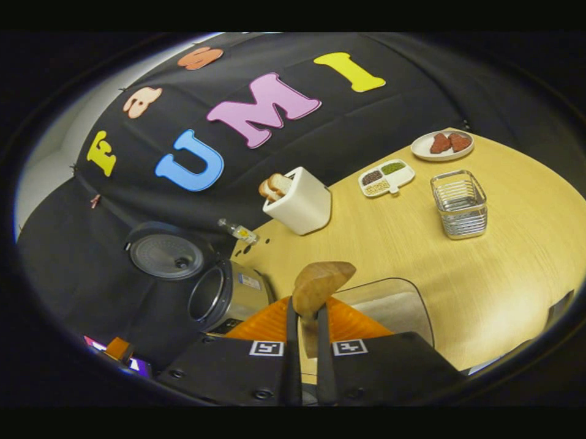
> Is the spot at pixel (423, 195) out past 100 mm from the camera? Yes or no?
yes
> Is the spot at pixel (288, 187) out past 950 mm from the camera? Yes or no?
no
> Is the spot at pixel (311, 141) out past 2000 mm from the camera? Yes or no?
no
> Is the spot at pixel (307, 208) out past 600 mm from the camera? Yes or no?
no
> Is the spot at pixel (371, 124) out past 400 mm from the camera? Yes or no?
yes
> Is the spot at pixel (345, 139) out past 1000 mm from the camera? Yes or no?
no
